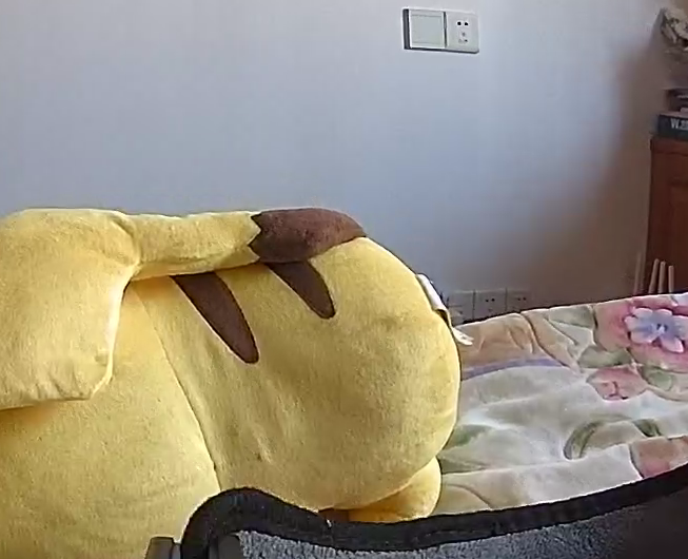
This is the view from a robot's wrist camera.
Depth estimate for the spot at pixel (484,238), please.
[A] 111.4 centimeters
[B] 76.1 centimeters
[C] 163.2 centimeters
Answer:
C
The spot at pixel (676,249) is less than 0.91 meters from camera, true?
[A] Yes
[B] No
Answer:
B
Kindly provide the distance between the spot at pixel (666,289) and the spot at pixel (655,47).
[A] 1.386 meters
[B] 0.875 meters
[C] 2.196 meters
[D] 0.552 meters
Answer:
D
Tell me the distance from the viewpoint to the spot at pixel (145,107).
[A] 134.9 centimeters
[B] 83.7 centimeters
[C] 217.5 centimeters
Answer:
A
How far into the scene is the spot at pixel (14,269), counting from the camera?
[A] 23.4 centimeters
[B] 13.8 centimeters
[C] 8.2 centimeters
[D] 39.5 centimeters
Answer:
D
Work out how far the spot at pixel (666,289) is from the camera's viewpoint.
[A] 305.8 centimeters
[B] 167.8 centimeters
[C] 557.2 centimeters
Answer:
B
